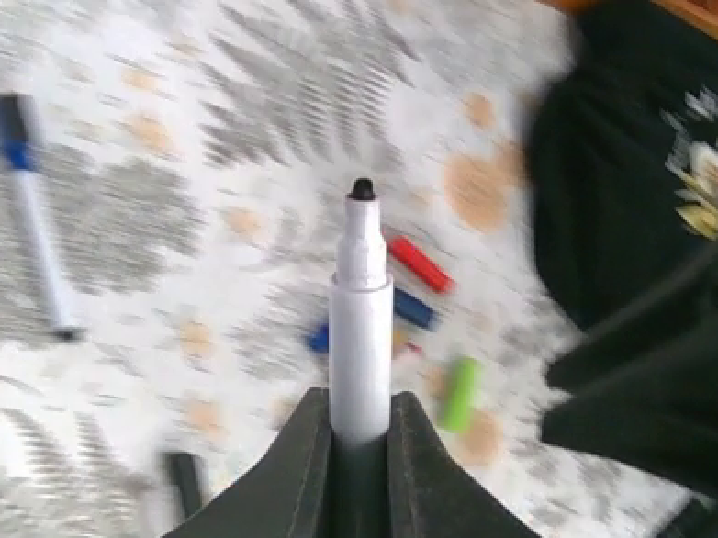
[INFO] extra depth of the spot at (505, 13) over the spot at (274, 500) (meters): 0.43
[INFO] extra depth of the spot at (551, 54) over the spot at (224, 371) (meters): 0.18
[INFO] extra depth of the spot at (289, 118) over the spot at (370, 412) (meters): 0.29
